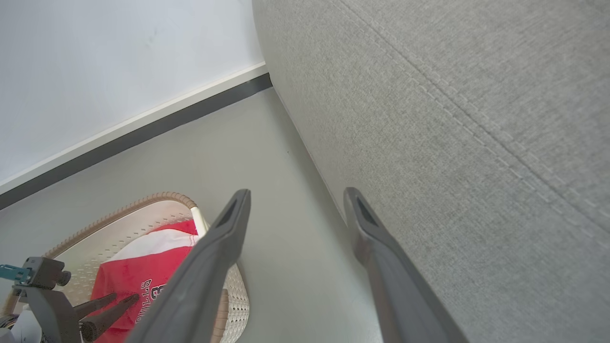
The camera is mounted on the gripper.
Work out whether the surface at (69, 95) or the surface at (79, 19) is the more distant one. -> surface at (69, 95)
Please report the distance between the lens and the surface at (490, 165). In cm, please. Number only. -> 10.2
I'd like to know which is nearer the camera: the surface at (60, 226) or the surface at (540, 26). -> surface at (540, 26)
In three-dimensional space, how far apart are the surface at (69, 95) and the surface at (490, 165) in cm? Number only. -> 66.4
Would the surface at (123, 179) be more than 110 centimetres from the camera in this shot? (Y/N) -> N
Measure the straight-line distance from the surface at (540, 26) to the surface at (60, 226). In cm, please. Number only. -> 88.3
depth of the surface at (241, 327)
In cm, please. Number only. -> 31.0
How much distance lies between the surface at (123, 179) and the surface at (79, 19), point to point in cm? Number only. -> 36.2
